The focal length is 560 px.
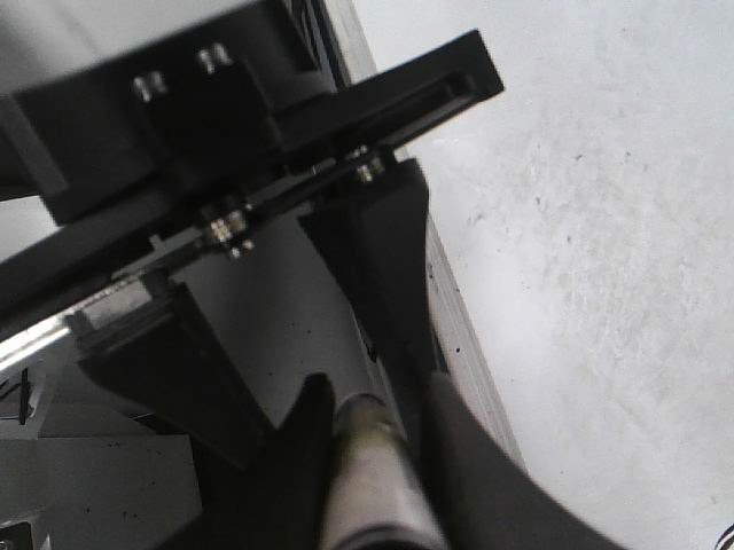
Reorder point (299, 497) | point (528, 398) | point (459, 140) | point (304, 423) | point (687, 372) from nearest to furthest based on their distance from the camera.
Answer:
point (299, 497) < point (304, 423) < point (687, 372) < point (528, 398) < point (459, 140)

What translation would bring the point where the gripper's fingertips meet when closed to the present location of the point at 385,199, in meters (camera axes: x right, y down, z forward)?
(0.003, -0.046, 0.011)

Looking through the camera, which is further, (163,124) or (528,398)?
(528,398)

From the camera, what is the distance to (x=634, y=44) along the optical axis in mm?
256

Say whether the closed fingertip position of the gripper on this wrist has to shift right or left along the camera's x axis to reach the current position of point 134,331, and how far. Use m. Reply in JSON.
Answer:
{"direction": "left", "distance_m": 0.047}

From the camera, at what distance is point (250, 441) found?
0.126m

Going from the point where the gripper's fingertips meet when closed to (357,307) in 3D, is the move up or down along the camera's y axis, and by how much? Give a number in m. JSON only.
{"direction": "up", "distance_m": 0.020}

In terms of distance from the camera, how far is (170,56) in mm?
101

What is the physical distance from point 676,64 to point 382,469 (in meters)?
0.238

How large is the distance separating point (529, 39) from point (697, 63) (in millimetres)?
84

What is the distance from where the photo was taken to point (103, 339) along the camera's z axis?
11.0 centimetres

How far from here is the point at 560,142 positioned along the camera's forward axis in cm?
27.1

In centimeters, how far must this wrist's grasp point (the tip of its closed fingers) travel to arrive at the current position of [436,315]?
17.9

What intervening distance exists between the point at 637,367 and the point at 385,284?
5.90 inches

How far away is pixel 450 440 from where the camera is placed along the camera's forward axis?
85 millimetres

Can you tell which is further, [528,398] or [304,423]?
[528,398]

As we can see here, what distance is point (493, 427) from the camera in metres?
0.265

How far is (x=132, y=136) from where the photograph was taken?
101 mm

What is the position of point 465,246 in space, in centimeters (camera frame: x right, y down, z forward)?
(5.0, -0.9, 29.7)

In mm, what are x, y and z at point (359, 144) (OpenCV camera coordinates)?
(-3, -25, 121)

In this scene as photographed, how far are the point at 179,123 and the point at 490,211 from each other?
0.700ft

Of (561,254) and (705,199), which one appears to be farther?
(561,254)

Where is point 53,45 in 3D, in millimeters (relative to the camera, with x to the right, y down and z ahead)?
(-55, -38, 99)

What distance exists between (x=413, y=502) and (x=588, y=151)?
0.749 feet

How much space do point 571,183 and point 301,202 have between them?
18.0cm

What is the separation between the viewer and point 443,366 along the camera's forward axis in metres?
0.287

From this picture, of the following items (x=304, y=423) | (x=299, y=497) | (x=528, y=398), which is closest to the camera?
(x=299, y=497)
